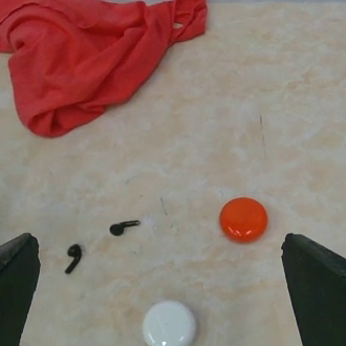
Prompt: Give your best guess for how wide the red case at pixel (243, 219) is. Tell me briefly.
Response: To grasp the red case at pixel (243, 219), the gripper must open about 4.8 centimeters.

